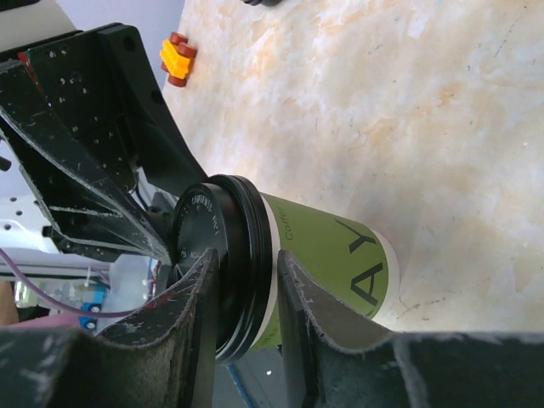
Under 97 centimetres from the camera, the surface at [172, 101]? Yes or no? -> Yes
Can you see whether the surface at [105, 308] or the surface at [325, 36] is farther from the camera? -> The surface at [105, 308]
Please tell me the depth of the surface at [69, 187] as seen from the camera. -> Roughly 20.8 centimetres
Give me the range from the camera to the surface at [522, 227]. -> Roughly 16.7 centimetres
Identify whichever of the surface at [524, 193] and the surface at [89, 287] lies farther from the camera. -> The surface at [89, 287]
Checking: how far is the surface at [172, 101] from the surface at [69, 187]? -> Roughly 45.2 centimetres
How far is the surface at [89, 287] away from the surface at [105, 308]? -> Roughly 6.0 centimetres
